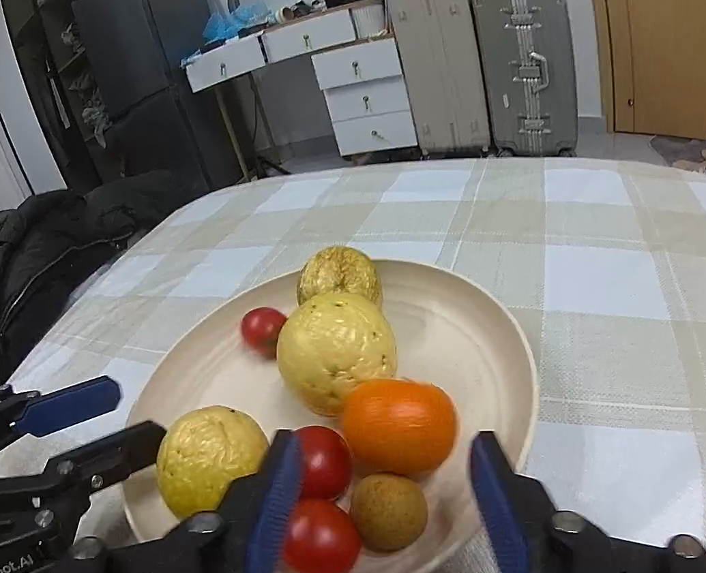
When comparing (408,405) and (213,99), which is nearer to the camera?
(408,405)

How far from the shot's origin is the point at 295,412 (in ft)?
0.677

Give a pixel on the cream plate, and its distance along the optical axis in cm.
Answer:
(474, 318), 21.4 cm

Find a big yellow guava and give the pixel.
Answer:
(335, 360)

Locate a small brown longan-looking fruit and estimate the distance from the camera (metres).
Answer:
[389,512], 0.129 metres

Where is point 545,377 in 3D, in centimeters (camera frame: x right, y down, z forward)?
(9.7, 4.4, 19.2)

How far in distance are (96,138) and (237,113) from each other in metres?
1.031

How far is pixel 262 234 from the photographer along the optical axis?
1.391ft

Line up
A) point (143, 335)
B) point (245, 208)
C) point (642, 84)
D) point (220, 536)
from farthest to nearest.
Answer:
point (642, 84), point (245, 208), point (143, 335), point (220, 536)

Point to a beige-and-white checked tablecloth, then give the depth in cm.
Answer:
(672, 292), 21.3 cm

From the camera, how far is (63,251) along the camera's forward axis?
703 mm

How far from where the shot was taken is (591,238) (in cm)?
28.1

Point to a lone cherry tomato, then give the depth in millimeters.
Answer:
(264,331), 237 millimeters

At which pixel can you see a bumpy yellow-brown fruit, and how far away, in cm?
(340, 276), 22.4 cm

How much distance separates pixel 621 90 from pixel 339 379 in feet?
7.775

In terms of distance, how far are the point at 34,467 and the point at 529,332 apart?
0.359 m

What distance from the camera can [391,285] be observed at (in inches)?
10.15

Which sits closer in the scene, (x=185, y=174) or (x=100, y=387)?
(x=100, y=387)

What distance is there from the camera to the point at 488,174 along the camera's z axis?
416 mm

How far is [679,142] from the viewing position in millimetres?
1660

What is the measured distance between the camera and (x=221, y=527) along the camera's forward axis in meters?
0.069

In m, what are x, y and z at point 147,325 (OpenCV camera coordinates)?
(-0.182, 0.029, 0.338)

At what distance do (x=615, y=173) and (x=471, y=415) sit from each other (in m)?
0.341
